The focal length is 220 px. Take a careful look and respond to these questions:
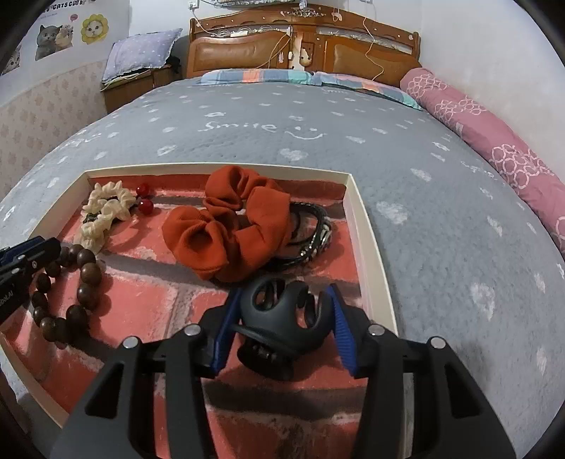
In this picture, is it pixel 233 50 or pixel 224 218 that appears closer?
pixel 224 218

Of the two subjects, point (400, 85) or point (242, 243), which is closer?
point (242, 243)

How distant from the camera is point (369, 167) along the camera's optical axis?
0.286 metres

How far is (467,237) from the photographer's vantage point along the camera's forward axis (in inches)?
7.44

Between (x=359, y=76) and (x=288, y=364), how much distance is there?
5.358 feet

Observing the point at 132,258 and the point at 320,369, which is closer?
the point at 320,369

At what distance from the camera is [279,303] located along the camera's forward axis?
0.093 metres

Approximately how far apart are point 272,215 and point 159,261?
0.315 feet

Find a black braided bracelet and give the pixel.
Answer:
(314, 233)

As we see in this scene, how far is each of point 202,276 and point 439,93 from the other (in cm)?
136.5

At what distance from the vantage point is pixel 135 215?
0.594 feet

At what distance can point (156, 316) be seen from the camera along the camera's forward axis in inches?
4.61

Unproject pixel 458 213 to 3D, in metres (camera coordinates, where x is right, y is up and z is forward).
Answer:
(0.236, 0.025, 0.222)

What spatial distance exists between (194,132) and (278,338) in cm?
39.2

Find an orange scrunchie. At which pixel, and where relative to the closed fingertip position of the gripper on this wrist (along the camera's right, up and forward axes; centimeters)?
(230,230), offset (-3.3, 3.8, 0.0)

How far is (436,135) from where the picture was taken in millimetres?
534

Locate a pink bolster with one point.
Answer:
(494, 141)

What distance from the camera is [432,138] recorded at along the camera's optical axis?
0.493m

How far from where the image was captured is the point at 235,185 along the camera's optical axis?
15.1cm

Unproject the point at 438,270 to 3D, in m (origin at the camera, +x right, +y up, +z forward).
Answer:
(0.139, -0.035, 0.157)
